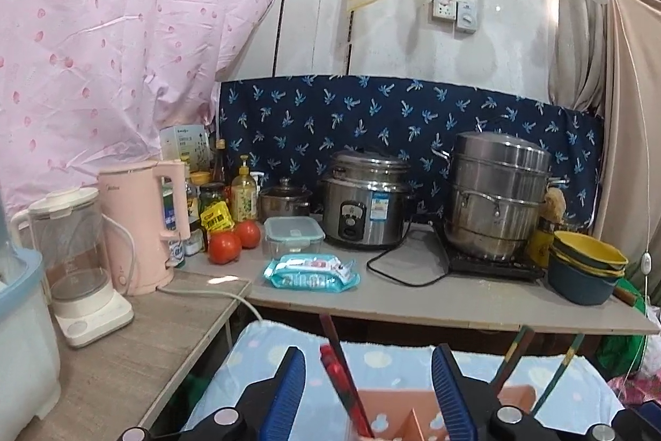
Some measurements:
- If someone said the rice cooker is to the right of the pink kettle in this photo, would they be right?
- Yes
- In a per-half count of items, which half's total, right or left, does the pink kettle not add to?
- Right
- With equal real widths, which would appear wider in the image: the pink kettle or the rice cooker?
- The pink kettle
